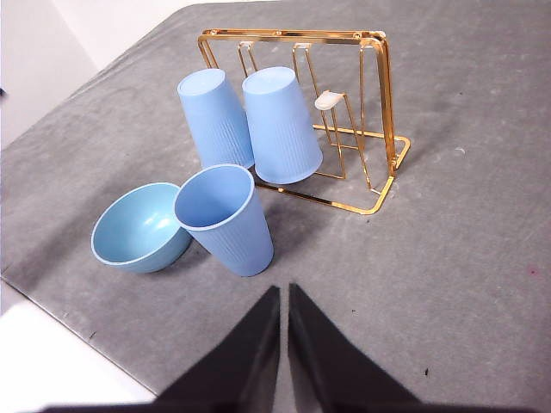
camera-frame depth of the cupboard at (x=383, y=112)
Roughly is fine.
about 39 centimeters
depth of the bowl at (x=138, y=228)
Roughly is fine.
about 50 centimeters
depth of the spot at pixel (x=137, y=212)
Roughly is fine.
about 50 centimeters
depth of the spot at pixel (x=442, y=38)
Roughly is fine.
about 61 centimeters
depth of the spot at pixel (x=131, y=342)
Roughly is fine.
about 42 centimeters
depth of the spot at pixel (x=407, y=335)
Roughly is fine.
about 34 centimeters
